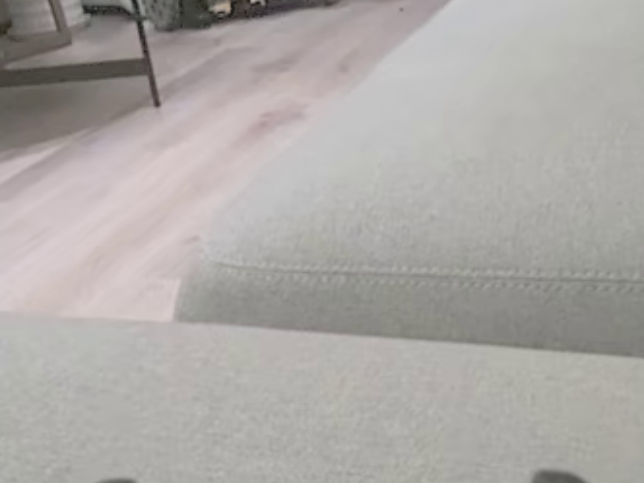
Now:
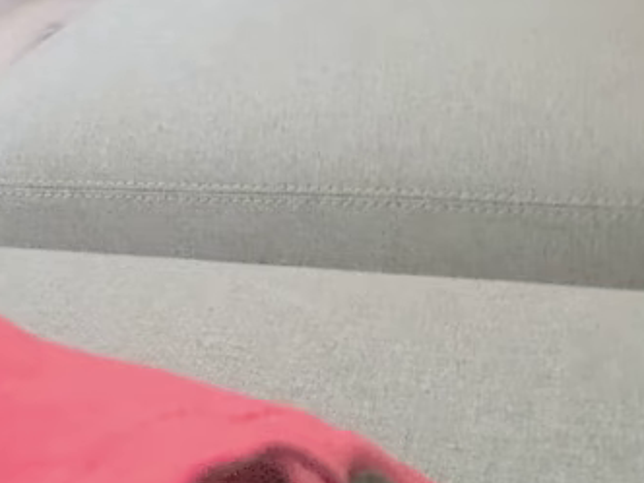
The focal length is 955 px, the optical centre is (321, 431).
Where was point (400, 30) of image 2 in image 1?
out of view
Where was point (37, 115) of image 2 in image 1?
[311, 205]
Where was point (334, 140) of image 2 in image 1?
[610, 227]
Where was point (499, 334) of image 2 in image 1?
out of view
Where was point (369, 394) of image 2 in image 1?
out of view
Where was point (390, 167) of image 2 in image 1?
out of view
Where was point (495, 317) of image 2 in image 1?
out of view
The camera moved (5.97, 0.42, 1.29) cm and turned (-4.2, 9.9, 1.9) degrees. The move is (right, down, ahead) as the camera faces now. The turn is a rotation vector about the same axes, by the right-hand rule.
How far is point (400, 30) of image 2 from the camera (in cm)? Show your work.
Match in image 1: out of view, so can't triangulate
Depth ~ 66.1 cm
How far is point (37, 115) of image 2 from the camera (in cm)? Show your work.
Match in image 1: (311, 205)
Lens distortion: small
With the camera's turn undone = (311, 205) rotated by (4.2, -9.9, -1.9) degrees = (133, 128)
Disparity in x = 133 - 37 = 96 px
Pixels from centre = 133 - 321 = -188 px
Depth = (focal length * move right - pixels from centre * move ahead) / disparity = (955 * 5.97 - (-188) * 1.29) / 96 = (5701.35 - (-242.52)) / 96 = 5943.87 / 96 = 61.9 cm
